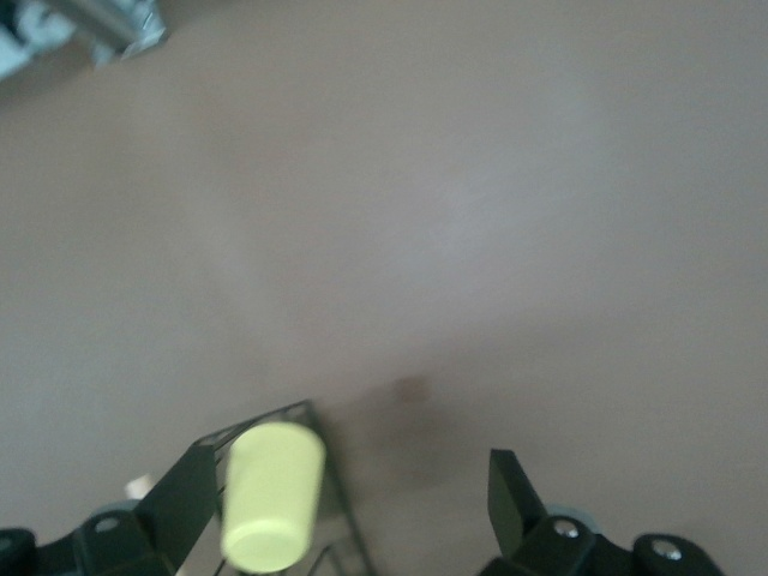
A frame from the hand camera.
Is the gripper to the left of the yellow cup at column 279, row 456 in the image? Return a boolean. False
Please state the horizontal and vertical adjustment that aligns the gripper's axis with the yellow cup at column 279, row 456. 2.6 inches left, 3.2 inches down
